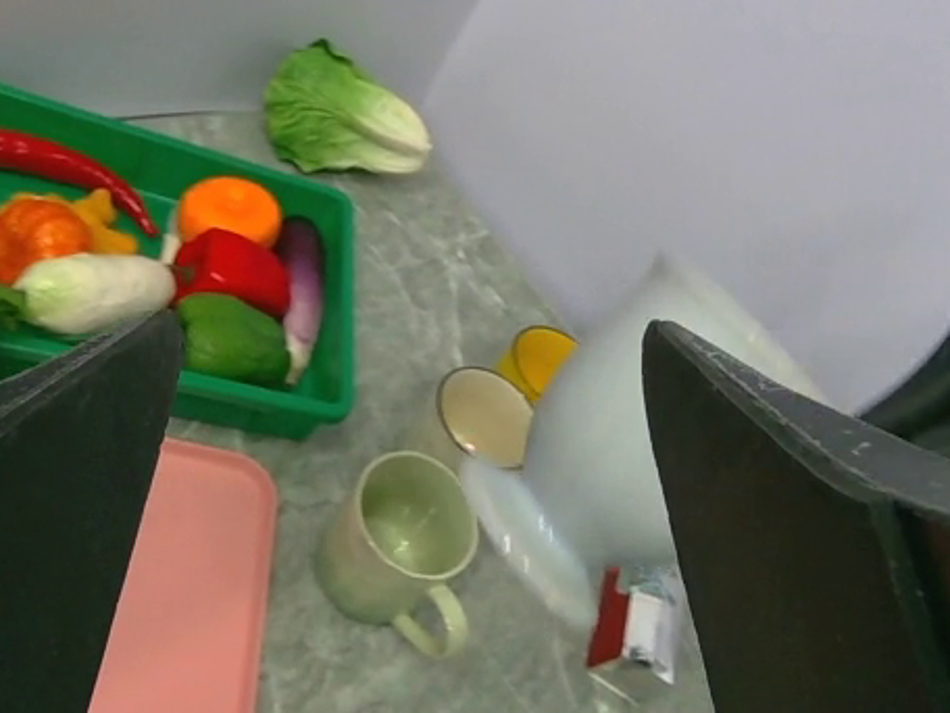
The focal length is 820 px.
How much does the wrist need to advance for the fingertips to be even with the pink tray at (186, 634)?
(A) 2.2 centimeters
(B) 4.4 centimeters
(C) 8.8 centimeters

B

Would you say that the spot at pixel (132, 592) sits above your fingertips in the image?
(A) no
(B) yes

A

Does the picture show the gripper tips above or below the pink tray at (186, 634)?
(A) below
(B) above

B

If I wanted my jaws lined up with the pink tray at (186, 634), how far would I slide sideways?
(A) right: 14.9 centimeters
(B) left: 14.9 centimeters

B

